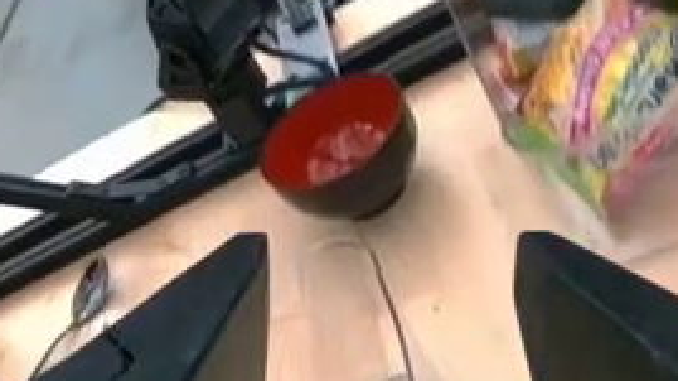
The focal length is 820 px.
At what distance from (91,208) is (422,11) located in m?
0.33

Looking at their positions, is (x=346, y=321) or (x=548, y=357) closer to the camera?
(x=548, y=357)

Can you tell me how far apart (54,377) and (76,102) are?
307.4 cm

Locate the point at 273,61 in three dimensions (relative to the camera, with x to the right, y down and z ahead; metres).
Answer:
(-0.061, -0.119, 0.743)

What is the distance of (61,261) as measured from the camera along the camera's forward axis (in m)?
0.73

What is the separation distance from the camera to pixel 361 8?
786mm

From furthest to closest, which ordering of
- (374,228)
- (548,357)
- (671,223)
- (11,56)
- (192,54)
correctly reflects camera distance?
(11,56)
(192,54)
(374,228)
(671,223)
(548,357)

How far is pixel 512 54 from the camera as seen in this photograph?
0.52 m

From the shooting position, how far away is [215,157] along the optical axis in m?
0.70

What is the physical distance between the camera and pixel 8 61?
367.8 cm

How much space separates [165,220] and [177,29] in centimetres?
18.4

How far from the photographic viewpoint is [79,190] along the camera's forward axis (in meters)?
0.70

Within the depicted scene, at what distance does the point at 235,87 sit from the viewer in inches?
25.77

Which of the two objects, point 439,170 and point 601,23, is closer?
point 601,23

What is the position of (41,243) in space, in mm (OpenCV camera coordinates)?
(-277, 49, 753)

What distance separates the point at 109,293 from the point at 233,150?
15.6 cm

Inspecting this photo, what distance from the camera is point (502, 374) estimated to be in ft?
1.47

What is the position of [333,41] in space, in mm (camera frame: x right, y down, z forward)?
(-5, -141, 762)

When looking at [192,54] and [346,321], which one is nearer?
[346,321]

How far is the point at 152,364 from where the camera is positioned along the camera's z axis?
68 mm

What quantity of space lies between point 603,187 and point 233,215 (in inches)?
13.18

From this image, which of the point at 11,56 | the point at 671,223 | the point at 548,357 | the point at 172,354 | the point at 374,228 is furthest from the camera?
the point at 11,56

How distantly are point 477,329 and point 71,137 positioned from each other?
99.98 inches
